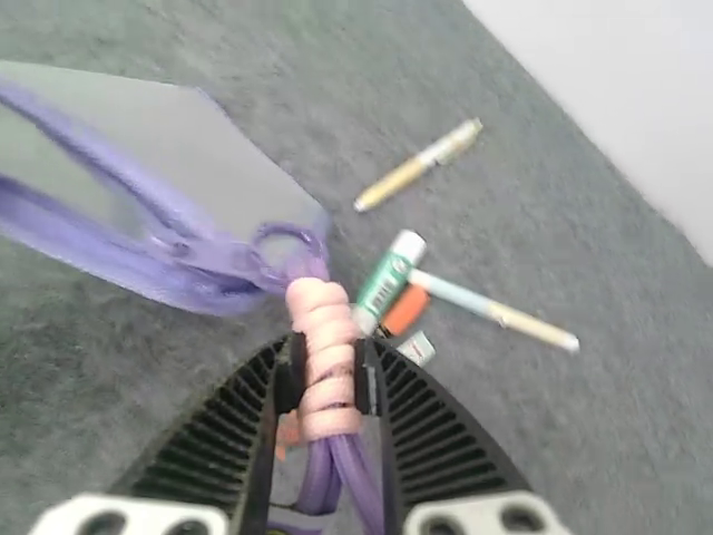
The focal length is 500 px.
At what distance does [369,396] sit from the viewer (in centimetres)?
11.6

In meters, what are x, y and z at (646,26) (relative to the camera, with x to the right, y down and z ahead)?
(0.214, -0.185, 0.384)

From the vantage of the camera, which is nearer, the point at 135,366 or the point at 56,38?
the point at 135,366

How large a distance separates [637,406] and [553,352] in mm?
79

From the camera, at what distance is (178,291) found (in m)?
0.167

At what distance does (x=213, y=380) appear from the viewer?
0.289m

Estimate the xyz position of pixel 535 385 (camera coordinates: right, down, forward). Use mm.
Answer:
(119, 82, 357)

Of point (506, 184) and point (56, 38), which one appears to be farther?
point (506, 184)

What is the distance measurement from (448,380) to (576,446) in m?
0.105

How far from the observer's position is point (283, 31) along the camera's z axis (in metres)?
0.389

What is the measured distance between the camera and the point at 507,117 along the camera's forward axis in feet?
1.438

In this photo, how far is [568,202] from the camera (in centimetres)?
42.8

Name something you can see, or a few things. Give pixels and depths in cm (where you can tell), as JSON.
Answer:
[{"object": "pink pull cord", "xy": [321, 307]}, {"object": "small pale block", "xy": [417, 349], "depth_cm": 32.2}, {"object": "green-and-white tube", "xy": [386, 285], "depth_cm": 32.5}]

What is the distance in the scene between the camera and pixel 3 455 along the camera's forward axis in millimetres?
245

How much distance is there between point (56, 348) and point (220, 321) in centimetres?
8.5

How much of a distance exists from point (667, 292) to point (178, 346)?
391mm

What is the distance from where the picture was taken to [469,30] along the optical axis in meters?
0.460

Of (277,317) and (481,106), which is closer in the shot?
(277,317)
